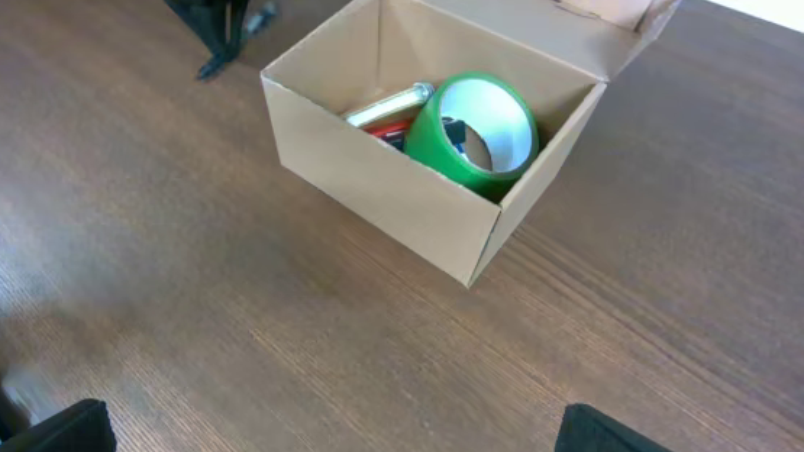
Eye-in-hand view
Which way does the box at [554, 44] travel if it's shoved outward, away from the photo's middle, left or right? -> right
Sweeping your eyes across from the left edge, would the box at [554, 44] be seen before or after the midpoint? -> after
